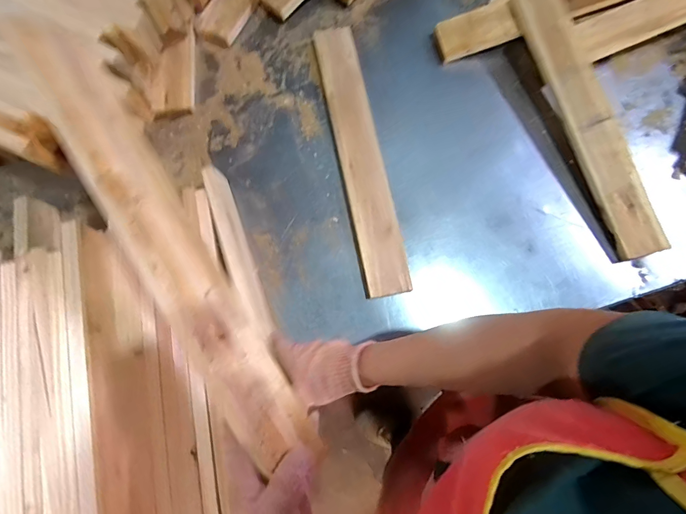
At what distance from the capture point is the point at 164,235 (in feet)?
1.12

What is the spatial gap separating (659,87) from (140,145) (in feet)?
3.02

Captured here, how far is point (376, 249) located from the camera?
57.9cm

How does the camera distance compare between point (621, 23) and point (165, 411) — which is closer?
point (165, 411)

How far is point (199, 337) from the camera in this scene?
0.32 meters

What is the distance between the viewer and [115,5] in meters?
0.53

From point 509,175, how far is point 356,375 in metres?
0.45

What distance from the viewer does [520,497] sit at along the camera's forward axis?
0.641 ft

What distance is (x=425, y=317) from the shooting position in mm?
570

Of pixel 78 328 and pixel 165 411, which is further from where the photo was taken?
pixel 165 411

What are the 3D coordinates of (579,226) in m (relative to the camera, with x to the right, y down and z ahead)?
(0.408, -0.053, 0.617)

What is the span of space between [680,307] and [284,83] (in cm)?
123.0

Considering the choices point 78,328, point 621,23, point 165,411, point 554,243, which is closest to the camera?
point 78,328

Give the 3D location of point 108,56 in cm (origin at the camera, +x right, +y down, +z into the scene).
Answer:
(-33.6, -28.7, 51.3)

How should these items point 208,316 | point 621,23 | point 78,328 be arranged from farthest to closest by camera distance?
point 621,23 → point 78,328 → point 208,316

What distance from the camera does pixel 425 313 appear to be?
571mm

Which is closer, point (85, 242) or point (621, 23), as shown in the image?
point (85, 242)

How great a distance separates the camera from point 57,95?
326mm

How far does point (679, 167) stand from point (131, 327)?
3.213 ft

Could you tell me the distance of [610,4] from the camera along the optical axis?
0.66 metres

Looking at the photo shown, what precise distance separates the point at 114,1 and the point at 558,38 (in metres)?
0.72

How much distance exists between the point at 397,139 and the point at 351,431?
40.29 inches

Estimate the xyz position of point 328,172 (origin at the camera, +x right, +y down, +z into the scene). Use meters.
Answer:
(-0.024, -0.147, 0.622)
